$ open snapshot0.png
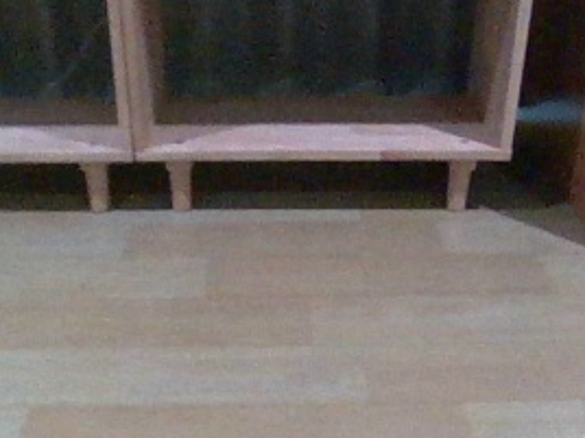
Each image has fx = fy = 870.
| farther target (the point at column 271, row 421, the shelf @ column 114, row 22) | The shelf @ column 114, row 22 |
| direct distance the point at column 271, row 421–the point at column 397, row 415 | 0.5 feet |
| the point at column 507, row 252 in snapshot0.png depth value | 4.3 feet |
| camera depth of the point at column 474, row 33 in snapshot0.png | 5.0 feet |
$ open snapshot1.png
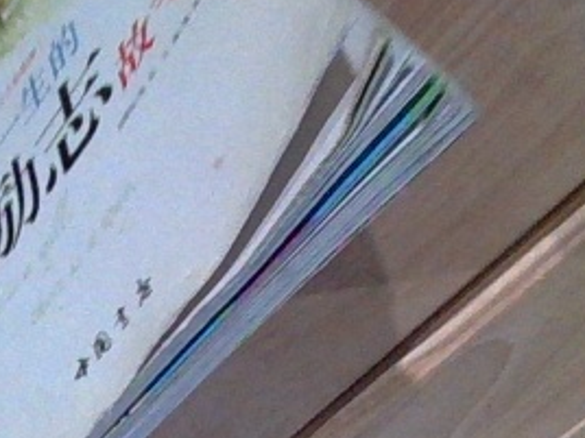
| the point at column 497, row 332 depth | 1.1 feet |
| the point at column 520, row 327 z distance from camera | 1.1 feet |
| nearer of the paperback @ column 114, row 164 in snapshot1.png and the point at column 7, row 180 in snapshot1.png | The paperback @ column 114, row 164 in snapshot1.png |
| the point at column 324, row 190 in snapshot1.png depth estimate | 0.5 feet |
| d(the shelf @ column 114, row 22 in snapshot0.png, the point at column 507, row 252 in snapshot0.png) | 2.2 feet |
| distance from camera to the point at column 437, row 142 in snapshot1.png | 0.5 feet |
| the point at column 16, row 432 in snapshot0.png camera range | 3.0 feet |
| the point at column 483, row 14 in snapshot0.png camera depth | 4.8 feet |
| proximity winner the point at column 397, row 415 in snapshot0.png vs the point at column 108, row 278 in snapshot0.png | The point at column 397, row 415 in snapshot0.png |
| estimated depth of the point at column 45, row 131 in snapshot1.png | 0.6 feet |
